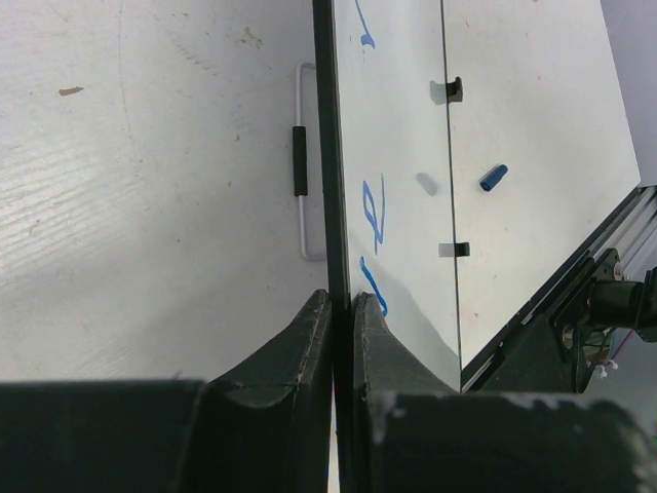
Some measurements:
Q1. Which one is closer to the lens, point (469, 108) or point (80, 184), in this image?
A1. Point (80, 184).

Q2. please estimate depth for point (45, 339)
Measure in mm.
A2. 253 mm.

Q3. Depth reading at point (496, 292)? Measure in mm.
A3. 473 mm.

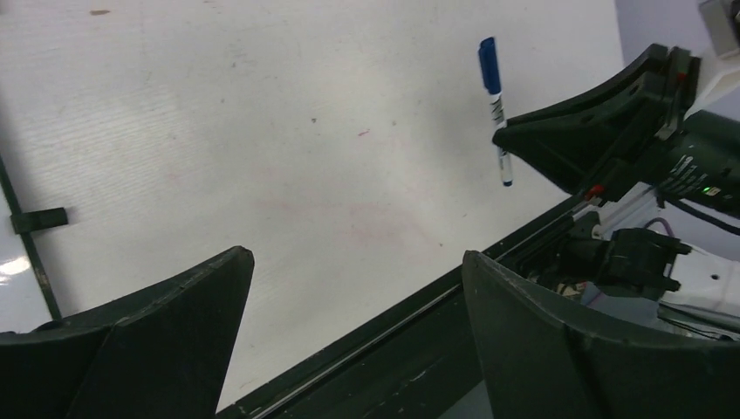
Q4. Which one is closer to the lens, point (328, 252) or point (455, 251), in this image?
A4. Point (328, 252).

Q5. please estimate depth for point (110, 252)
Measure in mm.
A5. 297 mm.

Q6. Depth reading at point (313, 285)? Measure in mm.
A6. 383 mm.

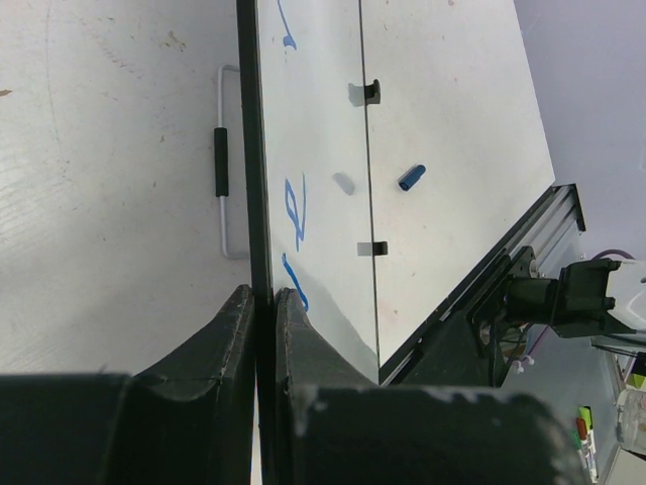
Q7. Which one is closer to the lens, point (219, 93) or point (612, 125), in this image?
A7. Point (219, 93).

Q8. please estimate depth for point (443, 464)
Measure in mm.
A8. 31 mm.

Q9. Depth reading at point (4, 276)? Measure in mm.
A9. 235 mm.

